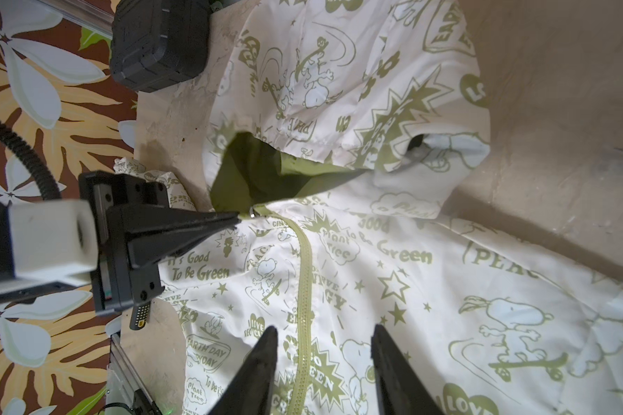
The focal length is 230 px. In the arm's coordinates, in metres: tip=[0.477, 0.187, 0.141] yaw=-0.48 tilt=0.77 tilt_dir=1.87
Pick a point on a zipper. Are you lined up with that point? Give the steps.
Zipper: at (297, 402)
Where the gripper would land if lowered vertically: (404, 279)
Gap right in the image ≈ -0.115 m
Gap up in the image ≈ -0.138 m
Image right, in the arm's axes = (cos(yaw), sin(yaw)) = (cos(-0.48), sin(-0.48)) = (0.887, -0.462)
Image up, in the arm's axes = (-sin(yaw), cos(yaw)) = (0.462, 0.887)
Move = gap right × image right + gap up × image up = -0.115 × (0.887, -0.462) + (-0.138) × (0.462, 0.887) = (-0.166, -0.069) m
Goal = tip + move = (0.477, 0.187) + (-0.166, -0.069) = (0.311, 0.118) m
Distance to move = √((-0.166)² + (-0.069)²) = 0.180 m
Lined up (within 0.02 m)? 0.180 ≥ 0.02, so no
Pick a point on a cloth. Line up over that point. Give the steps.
Cloth: at (350, 87)
Where the gripper would land if lowered vertically: (404, 279)
Gap right in the image ≈ -0.032 m
Gap up in the image ≈ 0.144 m
Image right, in the arm's axes = (cos(yaw), sin(yaw)) = (cos(-0.48), sin(-0.48)) = (0.887, -0.462)
Image up, in the arm's axes = (-sin(yaw), cos(yaw)) = (0.462, 0.887)
Move = gap right × image right + gap up × image up = -0.032 × (0.887, -0.462) + 0.144 × (0.462, 0.887) = (0.038, 0.143) m
Goal = tip + move = (0.477, 0.187) + (0.038, 0.143) = (0.515, 0.330) m
Distance to move = √(0.038² + 0.143²) = 0.148 m
Already lined up (within 0.02 m)? 0.148 ≥ 0.02, so no
